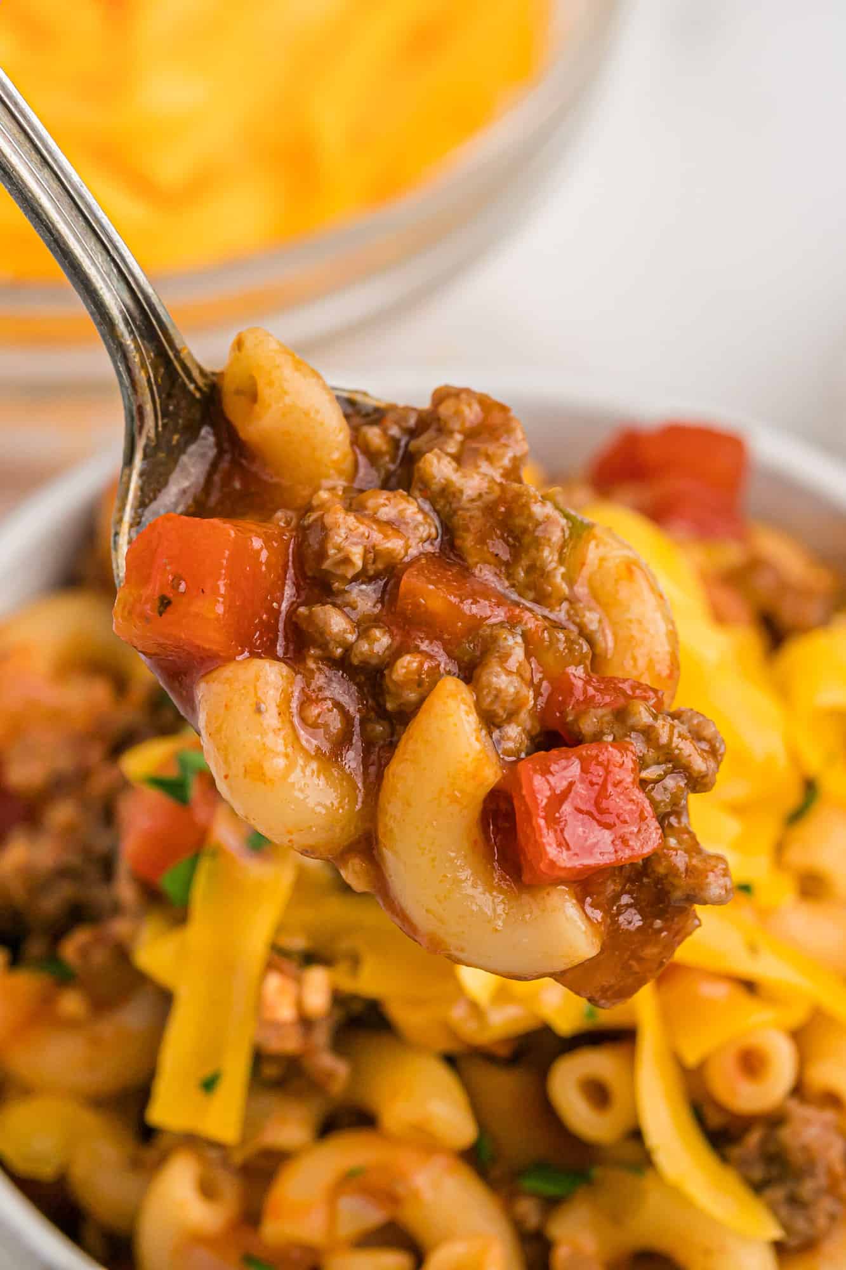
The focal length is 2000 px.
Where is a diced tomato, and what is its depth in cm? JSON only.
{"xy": [469, 611], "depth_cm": 18.3}
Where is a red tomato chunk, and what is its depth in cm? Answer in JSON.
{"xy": [204, 588], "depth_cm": 17.5}
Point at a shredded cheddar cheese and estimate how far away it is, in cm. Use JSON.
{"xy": [218, 989], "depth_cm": 22.1}
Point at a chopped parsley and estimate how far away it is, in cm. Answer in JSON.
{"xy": [553, 1180], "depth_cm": 22.4}
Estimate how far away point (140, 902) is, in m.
0.23
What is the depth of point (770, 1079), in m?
0.22
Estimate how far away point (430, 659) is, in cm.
18.2
